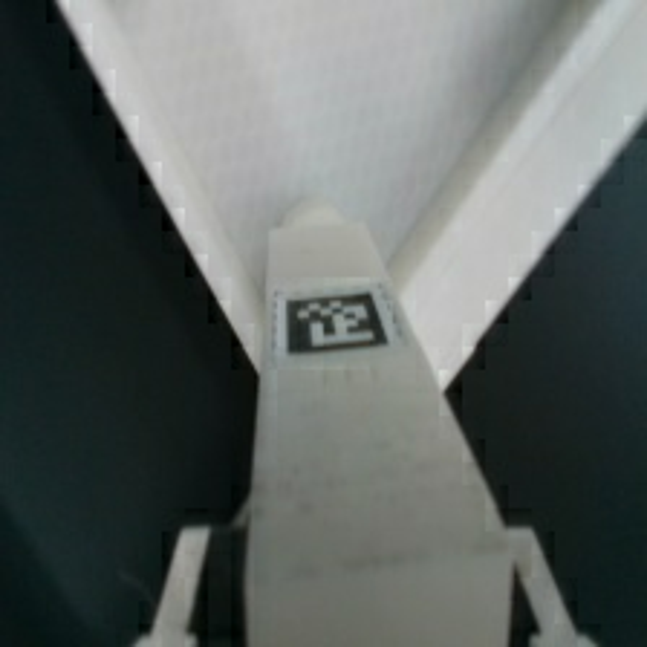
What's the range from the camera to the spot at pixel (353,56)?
around 0.172 m
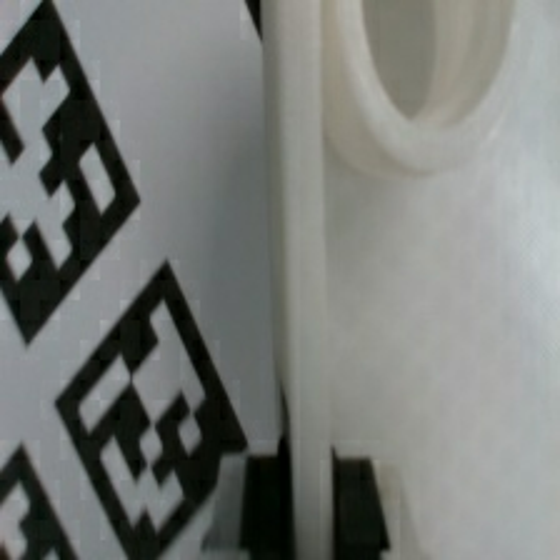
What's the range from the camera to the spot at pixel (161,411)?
around 0.144 m
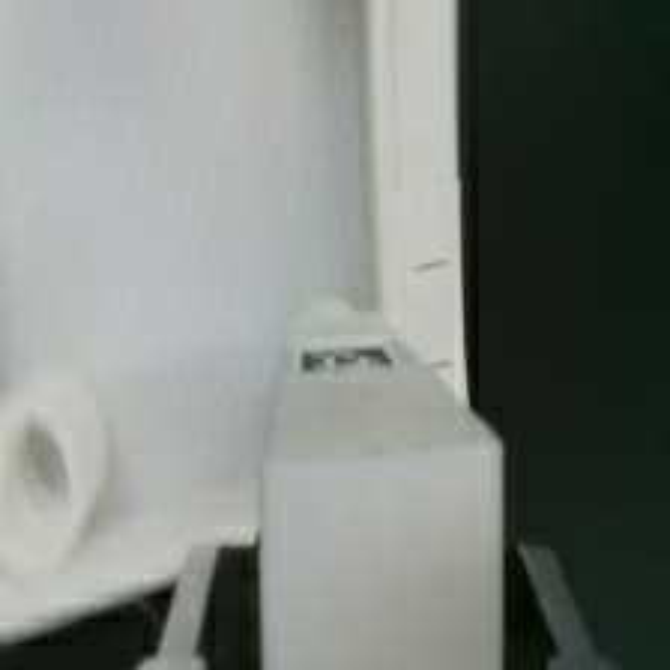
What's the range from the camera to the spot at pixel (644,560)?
around 0.216 m
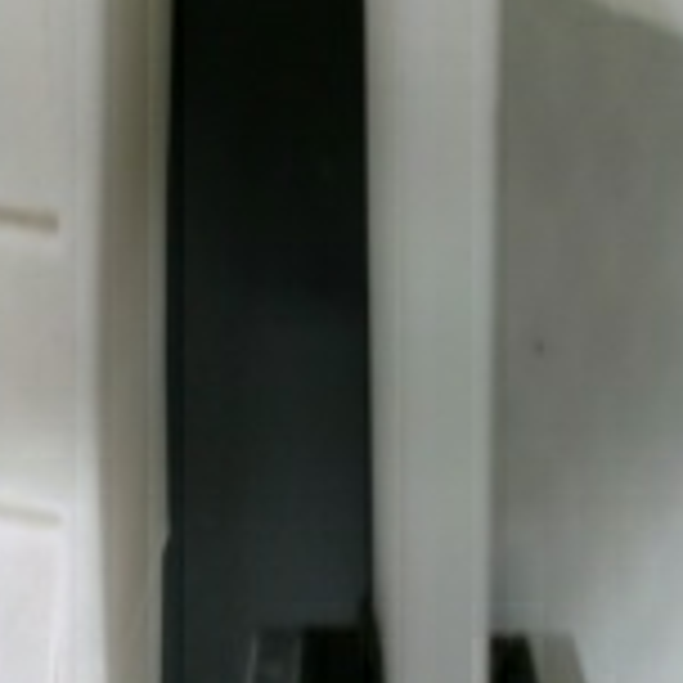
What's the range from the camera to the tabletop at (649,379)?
around 0.083 m
